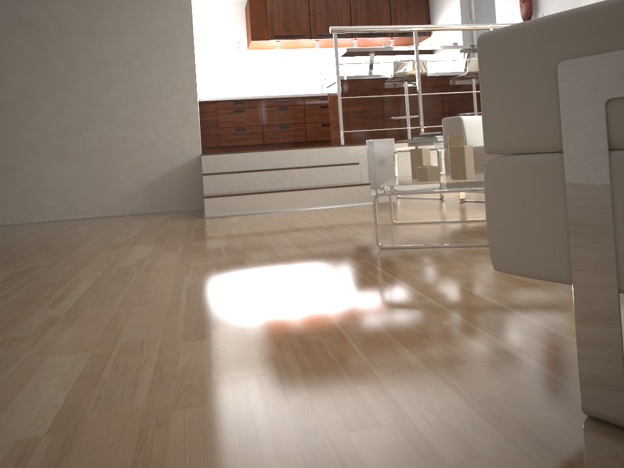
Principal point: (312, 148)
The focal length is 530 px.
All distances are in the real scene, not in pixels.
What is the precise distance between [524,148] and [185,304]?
105cm

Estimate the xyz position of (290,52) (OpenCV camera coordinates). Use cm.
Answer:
(-33, -148, 825)

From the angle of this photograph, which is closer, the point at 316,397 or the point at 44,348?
the point at 316,397

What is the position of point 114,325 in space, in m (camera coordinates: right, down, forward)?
(-0.49, 0.44, 1.34)

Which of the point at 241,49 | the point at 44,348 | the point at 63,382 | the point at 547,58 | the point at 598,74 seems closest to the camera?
the point at 598,74

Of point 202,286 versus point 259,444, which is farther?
point 202,286

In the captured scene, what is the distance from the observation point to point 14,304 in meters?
1.61

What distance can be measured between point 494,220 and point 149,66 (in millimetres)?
3939

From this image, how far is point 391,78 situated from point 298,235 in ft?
11.0

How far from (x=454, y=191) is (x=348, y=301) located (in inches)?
32.4

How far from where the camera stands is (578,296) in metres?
0.74

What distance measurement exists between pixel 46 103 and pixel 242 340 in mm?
3673

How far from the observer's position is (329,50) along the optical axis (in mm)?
8379

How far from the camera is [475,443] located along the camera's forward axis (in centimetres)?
70

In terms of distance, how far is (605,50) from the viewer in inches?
27.7

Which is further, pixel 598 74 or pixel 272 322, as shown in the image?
pixel 272 322

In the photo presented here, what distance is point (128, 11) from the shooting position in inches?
171

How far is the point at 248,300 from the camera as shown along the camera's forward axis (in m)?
1.48

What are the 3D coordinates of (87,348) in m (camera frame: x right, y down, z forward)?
(-0.50, 0.44, 1.18)

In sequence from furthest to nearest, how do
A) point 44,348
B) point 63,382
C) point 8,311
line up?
point 8,311 > point 44,348 > point 63,382

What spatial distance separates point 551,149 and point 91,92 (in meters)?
4.10

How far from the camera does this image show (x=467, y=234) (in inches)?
91.1

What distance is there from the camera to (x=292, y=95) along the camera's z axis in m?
7.57
